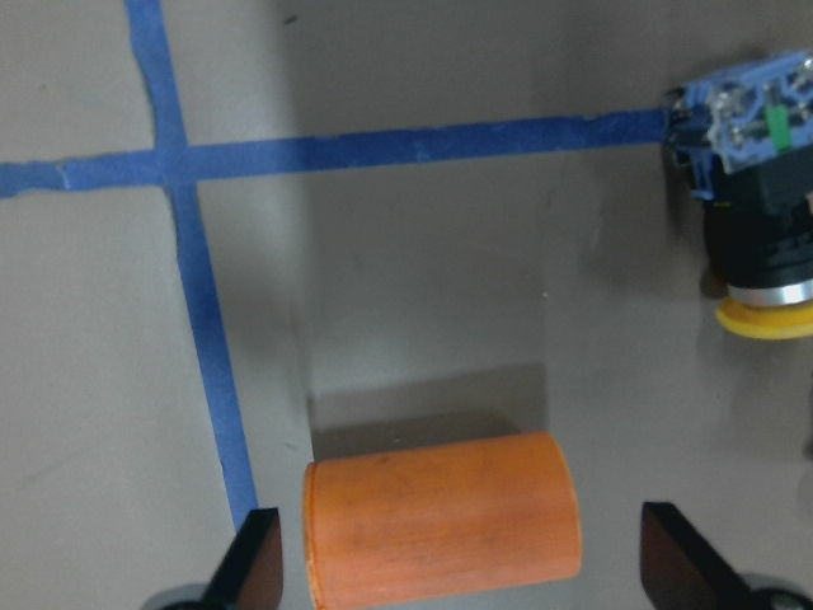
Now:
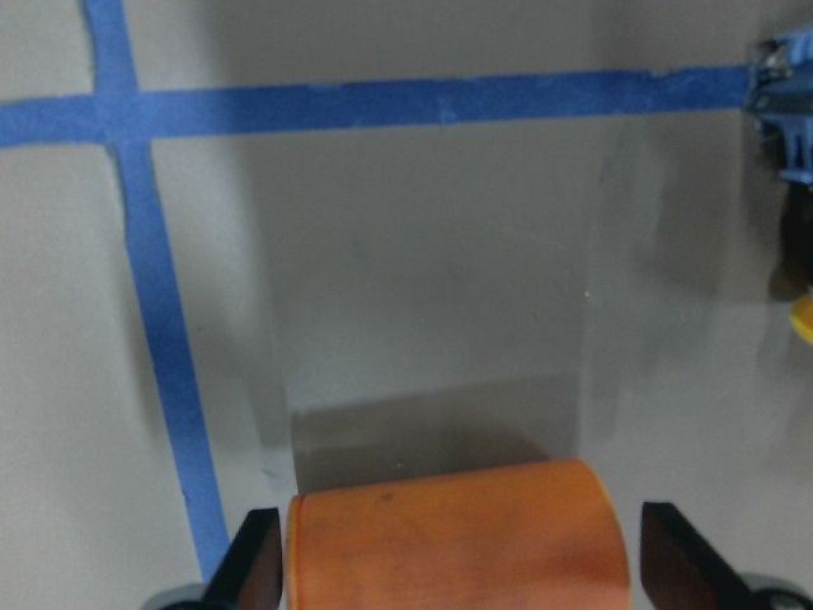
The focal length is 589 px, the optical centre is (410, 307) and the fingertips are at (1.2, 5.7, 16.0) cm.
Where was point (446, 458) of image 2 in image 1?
[435, 433]
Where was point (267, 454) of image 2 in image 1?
[289, 430]
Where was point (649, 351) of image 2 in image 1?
[602, 342]
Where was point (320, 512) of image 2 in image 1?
[330, 472]
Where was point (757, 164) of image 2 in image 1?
[677, 186]
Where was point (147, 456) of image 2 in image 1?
[193, 432]
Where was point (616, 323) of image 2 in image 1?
[571, 319]
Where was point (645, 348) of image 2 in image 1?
[598, 340]
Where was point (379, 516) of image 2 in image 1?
[377, 473]
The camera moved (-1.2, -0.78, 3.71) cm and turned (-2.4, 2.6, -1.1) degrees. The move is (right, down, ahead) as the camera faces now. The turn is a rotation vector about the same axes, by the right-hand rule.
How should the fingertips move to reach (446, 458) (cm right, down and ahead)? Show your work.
Match in image 1: (435, 433)
Lens distortion: small
With the camera's turn undone = (435, 433) rotated by (2.4, -2.6, 1.1) degrees = (406, 408)
Shift in y = 408 − 458 = -50 px
Pixels from centre = 408 − 307 = 101 px
Depth = (focal length × move down − pixels from centre × move ahead) / shift = (589 × (-0.78) − 101 × 3.71) / (-50) = (-459.42 − 374.71) / (-50) = -834.13 / (-50) = 16.7 cm
Right of the camera = (x − centre x) × depth / focal length = (446 − 410) × 16.7 / 589 = 1.0 cm
Down from the camera = (y − centre y) × depth / focal length = (458 − 307) × 16.7 / 589 = 4.3 cm
Offset = (right, down, depth) − fingertips = (1.0, 4.3, 16.7) − (1.2, 5.7, 16.0) = (-0.2, -1.4, 0.7) cm
Would the fingertips close on that exact spot? maybe
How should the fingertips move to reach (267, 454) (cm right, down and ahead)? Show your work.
Match in image 1: (289, 430)
Lens distortion: small
With the camera's turn undone = (289, 430) rotated by (2.4, -2.6, 1.1) degrees = (260, 403)
Shift in y = 403 − 454 = -51 px
Pixels from centre = 403 − 307 = 96 px
Depth = (focal length × move down − pixels from centre × move ahead) / shift = (589 × (-0.78) − 96 × 3.71) / (-51) = (-459.42 − 356.16) / (-51) = -815.58 / (-51) = 16.0 cm
Right of the camera = (x − centre x) × depth / focal length = (267 − 410) × 16.0 / 589 = -3.9 cm
Down from the camera = (y − centre y) × depth / focal length = (454 − 307) × 16.0 / 589 = 4.0 cm
Offset = (right, down, depth) − fingertips = (-3.9, 4.0, 16.0) − (1.2, 5.7, 16.0) = (-5.1, -1.7, 0.0) cm
Would the fingertips close on that exact spot? no
